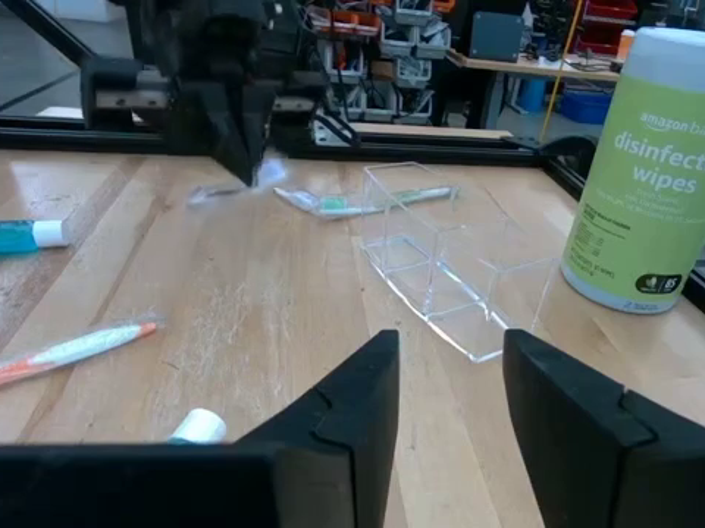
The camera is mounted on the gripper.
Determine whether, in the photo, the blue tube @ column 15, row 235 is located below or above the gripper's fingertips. The blue tube @ column 15, row 235 appears above the gripper's fingertips in the photo.
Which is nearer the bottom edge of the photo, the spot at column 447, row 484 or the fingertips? The spot at column 447, row 484 is nearer the bottom of the photo than the fingertips.
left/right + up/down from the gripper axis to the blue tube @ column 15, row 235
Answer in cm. It's 32.5cm to the left and 5.4cm down in the gripper's frame.
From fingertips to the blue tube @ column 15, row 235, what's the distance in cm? It measures 42.3cm.
